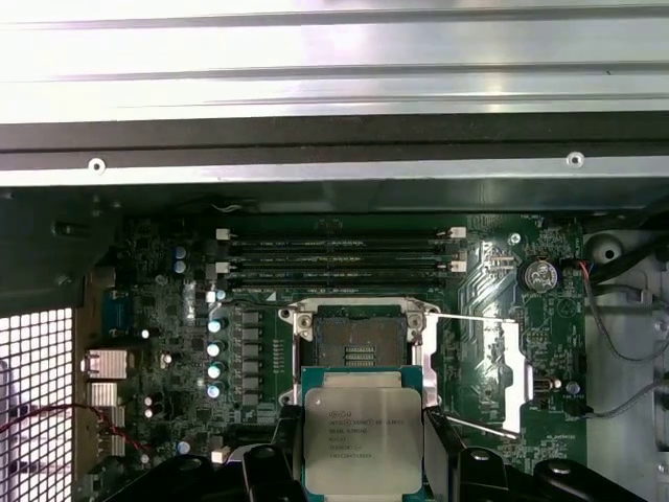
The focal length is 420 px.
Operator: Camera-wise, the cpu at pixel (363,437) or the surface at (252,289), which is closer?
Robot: the cpu at pixel (363,437)
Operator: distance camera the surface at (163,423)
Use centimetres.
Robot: roughly 26.6cm
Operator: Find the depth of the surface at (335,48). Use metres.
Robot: roughly 0.287m
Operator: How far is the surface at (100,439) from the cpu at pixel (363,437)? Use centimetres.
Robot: roughly 19.2cm
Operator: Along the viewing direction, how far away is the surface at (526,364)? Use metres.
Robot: roughly 0.207m
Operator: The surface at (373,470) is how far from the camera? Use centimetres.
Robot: roughly 14.8cm
